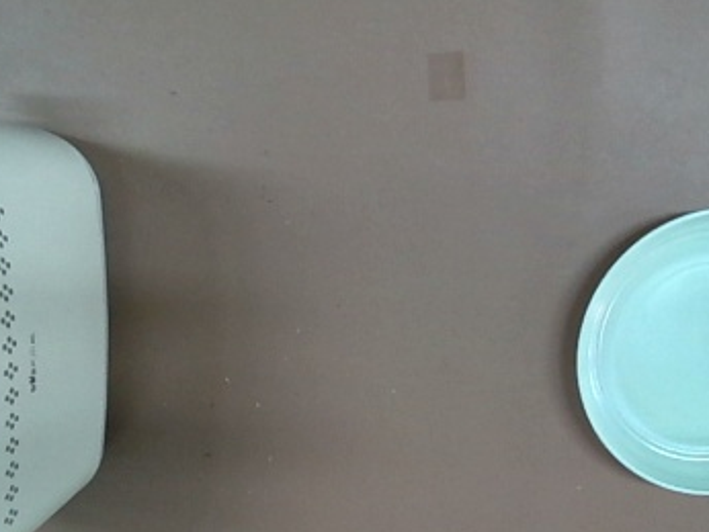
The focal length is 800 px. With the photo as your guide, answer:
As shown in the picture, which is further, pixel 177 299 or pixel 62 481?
pixel 177 299

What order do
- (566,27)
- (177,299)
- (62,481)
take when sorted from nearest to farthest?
(62,481) → (566,27) → (177,299)

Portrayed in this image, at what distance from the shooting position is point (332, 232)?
542 mm

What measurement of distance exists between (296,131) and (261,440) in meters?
0.213

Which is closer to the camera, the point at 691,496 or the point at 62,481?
the point at 62,481

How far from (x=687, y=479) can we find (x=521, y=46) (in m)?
0.316

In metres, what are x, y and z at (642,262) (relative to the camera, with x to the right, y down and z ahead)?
(0.191, -0.002, 0.515)

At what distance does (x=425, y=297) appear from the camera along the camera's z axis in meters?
0.541

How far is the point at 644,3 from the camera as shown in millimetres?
513

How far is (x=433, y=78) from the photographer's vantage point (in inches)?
20.76

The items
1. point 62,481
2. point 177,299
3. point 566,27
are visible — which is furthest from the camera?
point 177,299

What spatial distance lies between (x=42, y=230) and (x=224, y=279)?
0.132 metres

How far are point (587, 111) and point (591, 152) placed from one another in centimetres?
2.6

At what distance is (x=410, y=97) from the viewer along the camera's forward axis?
1.737 feet

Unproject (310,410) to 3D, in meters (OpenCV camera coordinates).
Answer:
(-0.030, 0.102, 0.555)

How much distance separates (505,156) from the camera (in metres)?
0.529

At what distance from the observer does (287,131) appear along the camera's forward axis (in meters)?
0.537

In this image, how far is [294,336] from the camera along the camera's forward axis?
55.0 centimetres

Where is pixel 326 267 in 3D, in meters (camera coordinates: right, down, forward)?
(-0.018, 0.002, 0.544)

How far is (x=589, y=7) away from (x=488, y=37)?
0.067 meters

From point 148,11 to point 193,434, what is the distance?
281 mm

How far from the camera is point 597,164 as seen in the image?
0.525 m
